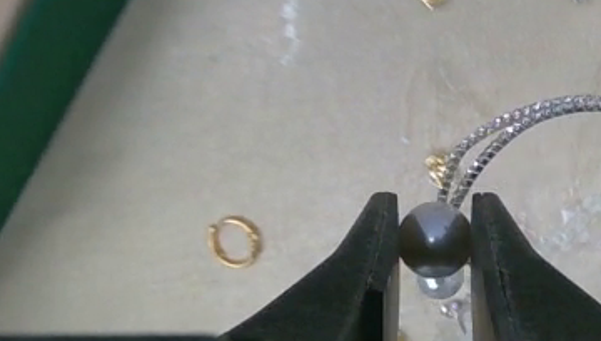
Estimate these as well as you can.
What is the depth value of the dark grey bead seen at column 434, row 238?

123 mm

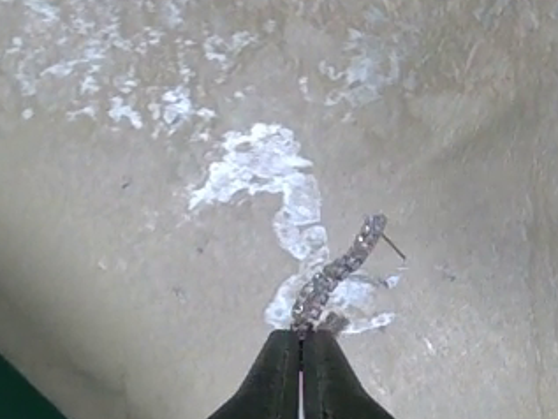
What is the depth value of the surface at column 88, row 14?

186 mm

